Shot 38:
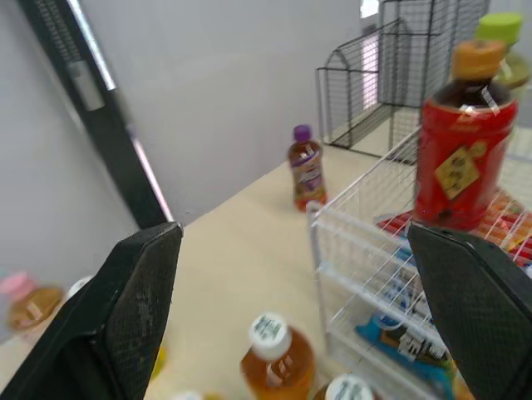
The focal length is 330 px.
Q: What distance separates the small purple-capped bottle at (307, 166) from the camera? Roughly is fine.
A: 54 centimeters
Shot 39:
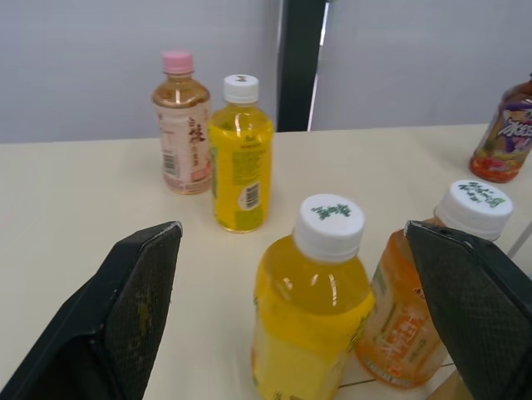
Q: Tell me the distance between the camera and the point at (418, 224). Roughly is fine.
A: 10 centimeters
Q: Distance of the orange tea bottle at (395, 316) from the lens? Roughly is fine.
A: 19 centimeters
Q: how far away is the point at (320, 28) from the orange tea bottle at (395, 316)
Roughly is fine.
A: 57 centimeters
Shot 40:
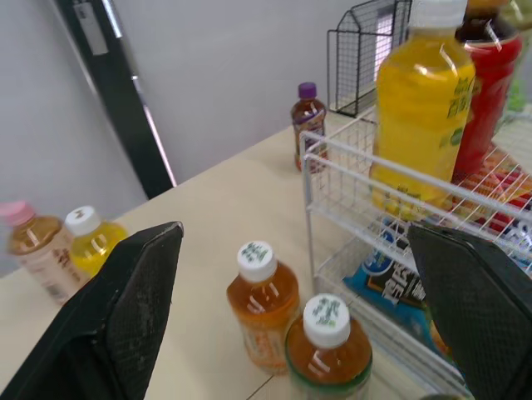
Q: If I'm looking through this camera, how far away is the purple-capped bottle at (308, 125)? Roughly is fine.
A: 54 centimeters
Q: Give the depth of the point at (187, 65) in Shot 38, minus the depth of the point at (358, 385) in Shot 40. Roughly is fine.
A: 48 centimeters
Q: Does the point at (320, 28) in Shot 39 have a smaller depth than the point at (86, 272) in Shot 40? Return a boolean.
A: False
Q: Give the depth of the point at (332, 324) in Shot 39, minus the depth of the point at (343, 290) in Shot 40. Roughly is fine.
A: -24 centimeters
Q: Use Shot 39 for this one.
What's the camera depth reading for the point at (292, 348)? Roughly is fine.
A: 16 centimeters
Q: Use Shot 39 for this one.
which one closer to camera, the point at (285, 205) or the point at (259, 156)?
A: The point at (259, 156)
